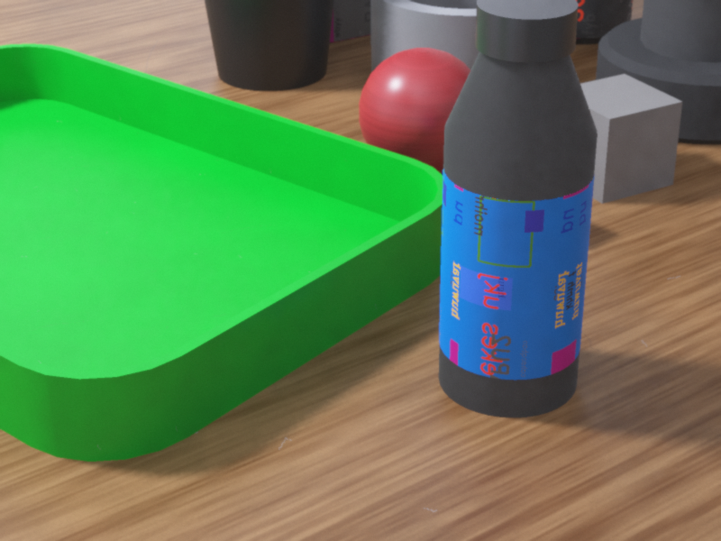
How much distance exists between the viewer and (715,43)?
2.082 ft

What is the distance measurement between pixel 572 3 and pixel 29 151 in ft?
1.04

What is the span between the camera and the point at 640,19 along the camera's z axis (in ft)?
2.28

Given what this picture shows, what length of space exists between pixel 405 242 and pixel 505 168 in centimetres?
10.4

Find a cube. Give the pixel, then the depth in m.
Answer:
[632, 136], 0.578 m

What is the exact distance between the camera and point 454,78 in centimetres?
58.2

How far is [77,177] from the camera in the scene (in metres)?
0.61

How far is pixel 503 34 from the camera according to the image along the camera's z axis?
394 millimetres

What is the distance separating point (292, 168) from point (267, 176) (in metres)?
0.02

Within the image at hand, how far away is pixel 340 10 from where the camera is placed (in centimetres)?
76.6

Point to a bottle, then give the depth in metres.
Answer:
(516, 215), 0.410 metres

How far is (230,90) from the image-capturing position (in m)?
0.71

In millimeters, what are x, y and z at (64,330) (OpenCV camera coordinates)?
(-107, 22, 491)

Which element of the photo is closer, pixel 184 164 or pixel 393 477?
pixel 393 477

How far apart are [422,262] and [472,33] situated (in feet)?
0.63

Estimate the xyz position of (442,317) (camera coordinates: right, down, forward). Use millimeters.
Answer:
(27, 16, 449)

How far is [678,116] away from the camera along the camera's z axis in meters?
0.59

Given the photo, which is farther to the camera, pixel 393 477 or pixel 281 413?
pixel 281 413

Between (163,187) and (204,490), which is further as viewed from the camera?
(163,187)
